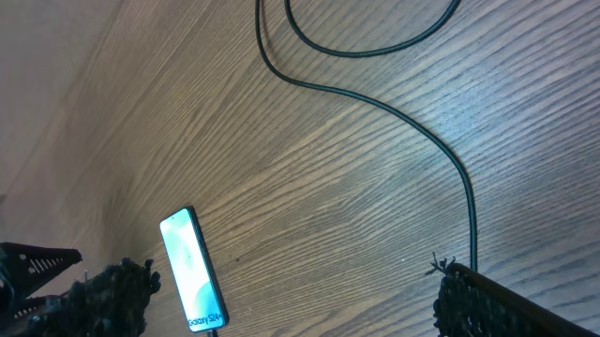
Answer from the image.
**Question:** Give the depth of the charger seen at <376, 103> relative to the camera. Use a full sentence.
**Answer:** The distance between the camera and the charger seen at <376, 103> comes out to 0.266 metres.

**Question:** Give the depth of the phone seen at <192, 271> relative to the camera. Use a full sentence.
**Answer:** The distance between the camera and the phone seen at <192, 271> comes out to 0.398 metres.

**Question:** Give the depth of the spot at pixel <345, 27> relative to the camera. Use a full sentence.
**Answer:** The distance between the camera and the spot at pixel <345, 27> comes out to 0.281 metres.

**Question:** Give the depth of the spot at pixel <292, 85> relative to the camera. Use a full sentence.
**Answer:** The distance between the camera and the spot at pixel <292, 85> comes out to 0.314 metres.

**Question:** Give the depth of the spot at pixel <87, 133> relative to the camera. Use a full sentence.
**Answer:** The distance between the camera and the spot at pixel <87, 133> comes out to 0.562 metres.

